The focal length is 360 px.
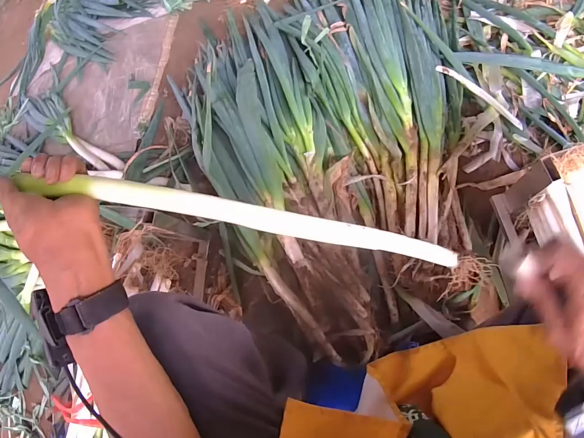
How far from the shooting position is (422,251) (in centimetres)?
34.1

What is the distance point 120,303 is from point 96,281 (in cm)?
2.6

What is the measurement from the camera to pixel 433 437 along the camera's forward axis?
0.326 metres

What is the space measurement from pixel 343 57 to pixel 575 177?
1.859 ft

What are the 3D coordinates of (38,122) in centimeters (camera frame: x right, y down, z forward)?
(-93.8, -39.3, 103.6)

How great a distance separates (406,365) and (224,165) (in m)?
0.542

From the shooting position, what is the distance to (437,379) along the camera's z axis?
1.465 ft

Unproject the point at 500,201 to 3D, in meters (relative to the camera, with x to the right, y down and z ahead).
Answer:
(0.380, -0.044, 0.573)

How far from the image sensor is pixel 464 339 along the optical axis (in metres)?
0.445

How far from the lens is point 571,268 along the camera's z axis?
0.212m

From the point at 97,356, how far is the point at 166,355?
0.253ft

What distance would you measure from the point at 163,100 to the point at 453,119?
2.615ft

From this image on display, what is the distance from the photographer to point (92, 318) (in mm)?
228

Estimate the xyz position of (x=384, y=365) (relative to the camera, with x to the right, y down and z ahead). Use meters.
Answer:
(0.132, 0.207, 0.463)

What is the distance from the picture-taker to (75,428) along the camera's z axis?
0.462m

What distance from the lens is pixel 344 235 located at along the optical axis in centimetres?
31.7

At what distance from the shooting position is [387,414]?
375 mm

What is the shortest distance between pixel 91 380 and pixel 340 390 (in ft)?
1.661
